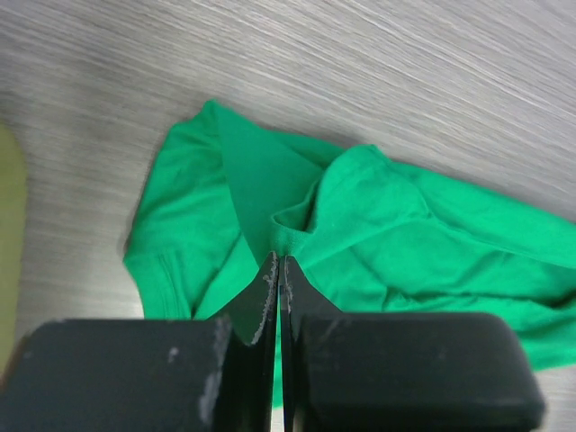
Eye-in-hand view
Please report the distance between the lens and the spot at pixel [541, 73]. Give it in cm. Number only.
33
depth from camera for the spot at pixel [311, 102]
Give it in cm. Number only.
27
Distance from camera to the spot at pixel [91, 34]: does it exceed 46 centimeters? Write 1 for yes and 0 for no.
0
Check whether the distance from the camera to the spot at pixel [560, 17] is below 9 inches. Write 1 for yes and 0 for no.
0
